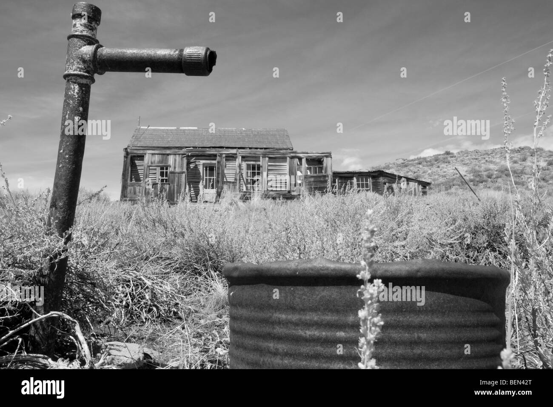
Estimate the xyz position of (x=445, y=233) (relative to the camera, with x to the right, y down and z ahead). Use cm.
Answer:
(236, 42, 575)

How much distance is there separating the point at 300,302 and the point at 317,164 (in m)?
19.9

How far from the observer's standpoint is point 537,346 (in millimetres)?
1682

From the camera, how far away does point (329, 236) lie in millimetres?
3672

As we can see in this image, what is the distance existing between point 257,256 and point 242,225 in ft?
8.64

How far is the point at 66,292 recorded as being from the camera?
2857 millimetres

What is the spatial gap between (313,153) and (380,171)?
6656 mm

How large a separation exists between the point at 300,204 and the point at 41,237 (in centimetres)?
632

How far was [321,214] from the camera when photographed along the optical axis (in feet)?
17.9

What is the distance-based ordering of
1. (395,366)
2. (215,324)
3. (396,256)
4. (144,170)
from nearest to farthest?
(395,366) < (215,324) < (396,256) < (144,170)

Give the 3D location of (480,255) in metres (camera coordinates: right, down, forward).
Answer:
(2.82, 0.72, 5.69)

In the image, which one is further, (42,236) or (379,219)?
(379,219)

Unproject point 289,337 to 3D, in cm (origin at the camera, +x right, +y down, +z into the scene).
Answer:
(5, 57, 176)

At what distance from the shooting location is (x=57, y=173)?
2.23 m

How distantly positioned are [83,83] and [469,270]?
2162 millimetres

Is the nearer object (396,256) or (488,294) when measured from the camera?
(488,294)

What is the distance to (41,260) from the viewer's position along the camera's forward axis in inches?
93.3

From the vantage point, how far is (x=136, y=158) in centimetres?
2098

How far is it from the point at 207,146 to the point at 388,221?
56.5ft

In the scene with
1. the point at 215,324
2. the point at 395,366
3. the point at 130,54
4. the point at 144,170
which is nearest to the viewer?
the point at 395,366

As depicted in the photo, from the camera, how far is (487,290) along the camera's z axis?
1.78 metres

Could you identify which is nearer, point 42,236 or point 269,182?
point 42,236

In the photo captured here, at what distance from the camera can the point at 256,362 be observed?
6.09 feet
